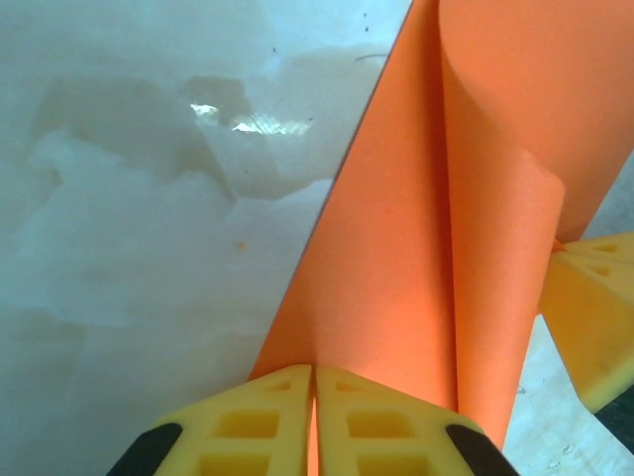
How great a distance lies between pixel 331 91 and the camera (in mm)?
71

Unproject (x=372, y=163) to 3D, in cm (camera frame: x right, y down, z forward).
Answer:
(1.3, -1.6, 8.1)

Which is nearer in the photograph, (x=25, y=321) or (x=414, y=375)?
(x=25, y=321)

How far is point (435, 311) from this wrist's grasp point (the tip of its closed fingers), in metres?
0.037

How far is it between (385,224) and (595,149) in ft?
0.250

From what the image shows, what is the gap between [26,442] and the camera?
69mm

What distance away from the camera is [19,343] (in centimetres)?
6.2

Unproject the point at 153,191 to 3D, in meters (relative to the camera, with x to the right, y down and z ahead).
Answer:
(-0.026, -0.008, 0.064)

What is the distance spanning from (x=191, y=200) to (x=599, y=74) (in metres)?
0.110

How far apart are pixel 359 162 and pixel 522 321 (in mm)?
55

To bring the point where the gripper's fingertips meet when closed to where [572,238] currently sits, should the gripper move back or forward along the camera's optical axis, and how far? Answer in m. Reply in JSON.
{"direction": "forward", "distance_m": 0.031}

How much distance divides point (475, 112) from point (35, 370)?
0.299ft

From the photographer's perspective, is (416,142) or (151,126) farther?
(416,142)

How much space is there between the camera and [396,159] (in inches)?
3.26

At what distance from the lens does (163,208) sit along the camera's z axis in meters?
0.065

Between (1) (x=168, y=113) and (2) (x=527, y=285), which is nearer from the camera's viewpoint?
(1) (x=168, y=113)

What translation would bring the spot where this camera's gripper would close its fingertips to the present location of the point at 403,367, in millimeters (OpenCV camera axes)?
(25, 0, 12)

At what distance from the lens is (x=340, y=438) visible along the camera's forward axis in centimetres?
6.0

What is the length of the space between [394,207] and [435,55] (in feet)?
0.105

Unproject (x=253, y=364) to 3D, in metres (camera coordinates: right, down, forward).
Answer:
(-0.013, 0.027, 0.085)

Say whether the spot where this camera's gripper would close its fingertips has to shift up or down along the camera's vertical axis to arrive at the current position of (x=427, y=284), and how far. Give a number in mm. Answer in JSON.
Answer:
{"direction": "up", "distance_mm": 23}

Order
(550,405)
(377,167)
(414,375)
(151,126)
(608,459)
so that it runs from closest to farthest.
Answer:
(151,126), (377,167), (414,375), (550,405), (608,459)

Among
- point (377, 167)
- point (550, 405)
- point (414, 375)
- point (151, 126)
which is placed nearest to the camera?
point (151, 126)

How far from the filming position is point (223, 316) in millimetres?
78

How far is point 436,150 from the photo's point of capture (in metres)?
0.086

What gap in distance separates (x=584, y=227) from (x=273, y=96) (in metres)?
0.115

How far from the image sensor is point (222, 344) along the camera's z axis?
80mm
